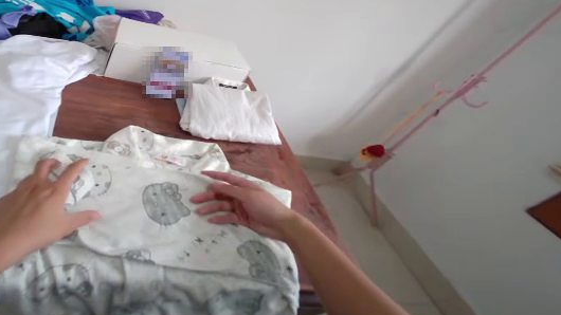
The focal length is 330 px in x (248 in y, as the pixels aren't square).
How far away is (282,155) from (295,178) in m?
0.071

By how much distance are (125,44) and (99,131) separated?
0.270m

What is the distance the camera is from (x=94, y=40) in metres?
0.715

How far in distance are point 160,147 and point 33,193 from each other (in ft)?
0.832

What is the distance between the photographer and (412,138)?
5.603ft

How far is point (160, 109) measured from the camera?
2.248 ft

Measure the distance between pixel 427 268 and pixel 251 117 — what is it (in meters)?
1.455

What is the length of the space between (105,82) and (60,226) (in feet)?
1.501

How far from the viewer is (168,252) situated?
460 millimetres

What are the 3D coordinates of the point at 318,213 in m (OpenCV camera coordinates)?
(0.056, 0.118, 0.684)

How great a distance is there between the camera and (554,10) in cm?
119.1

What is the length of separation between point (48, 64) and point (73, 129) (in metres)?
0.199

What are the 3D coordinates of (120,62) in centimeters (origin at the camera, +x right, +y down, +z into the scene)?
(-34.2, -25.7, 63.1)

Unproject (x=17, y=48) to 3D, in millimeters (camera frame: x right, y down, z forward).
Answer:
(-540, -273, 527)

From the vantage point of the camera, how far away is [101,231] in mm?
434

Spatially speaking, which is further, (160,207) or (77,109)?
(77,109)

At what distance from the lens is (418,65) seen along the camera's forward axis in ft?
4.888

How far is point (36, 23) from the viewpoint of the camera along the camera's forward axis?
574mm

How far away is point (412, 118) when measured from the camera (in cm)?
166.9
